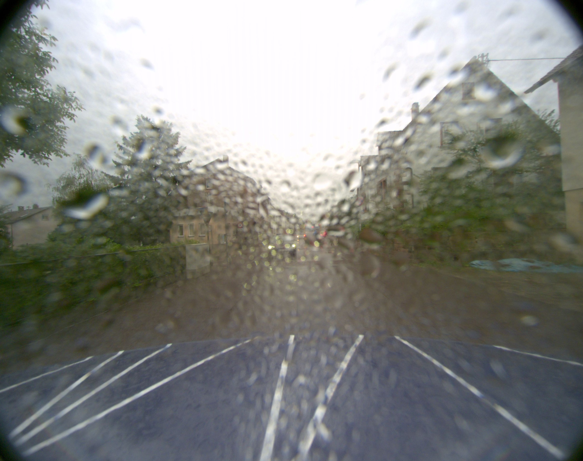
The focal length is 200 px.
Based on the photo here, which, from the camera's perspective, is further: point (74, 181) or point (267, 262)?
point (74, 181)

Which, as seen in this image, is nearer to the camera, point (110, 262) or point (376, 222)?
point (110, 262)

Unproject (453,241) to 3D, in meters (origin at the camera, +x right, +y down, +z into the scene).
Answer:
(6.05, 0.33, 7.70)

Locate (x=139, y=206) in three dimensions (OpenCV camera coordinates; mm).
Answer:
(-16015, -2708, 21385)

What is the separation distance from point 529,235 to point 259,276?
999 cm

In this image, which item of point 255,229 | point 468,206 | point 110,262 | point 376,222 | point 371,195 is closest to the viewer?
point 110,262

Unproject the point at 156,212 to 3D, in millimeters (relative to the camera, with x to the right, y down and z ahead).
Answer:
(-14957, -2201, 22537)

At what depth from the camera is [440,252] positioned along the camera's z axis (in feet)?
25.4

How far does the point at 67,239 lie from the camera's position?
27252mm

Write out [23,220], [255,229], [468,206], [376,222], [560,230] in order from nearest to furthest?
[560,230] < [468,206] < [376,222] < [255,229] < [23,220]

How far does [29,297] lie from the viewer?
2.96m

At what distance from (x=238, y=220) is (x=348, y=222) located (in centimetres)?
1323

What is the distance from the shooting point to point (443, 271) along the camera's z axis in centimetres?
721

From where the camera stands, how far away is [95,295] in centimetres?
385

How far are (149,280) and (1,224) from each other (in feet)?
52.5

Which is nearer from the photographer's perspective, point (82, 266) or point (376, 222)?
point (82, 266)

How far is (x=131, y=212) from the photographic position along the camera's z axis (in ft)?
72.6

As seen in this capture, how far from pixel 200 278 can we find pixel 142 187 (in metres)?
19.7

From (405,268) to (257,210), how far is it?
71.5 feet

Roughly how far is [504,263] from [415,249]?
2715mm

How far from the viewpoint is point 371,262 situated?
9.79 metres

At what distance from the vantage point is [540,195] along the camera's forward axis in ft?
33.4

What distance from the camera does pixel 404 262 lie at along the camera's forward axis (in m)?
8.65
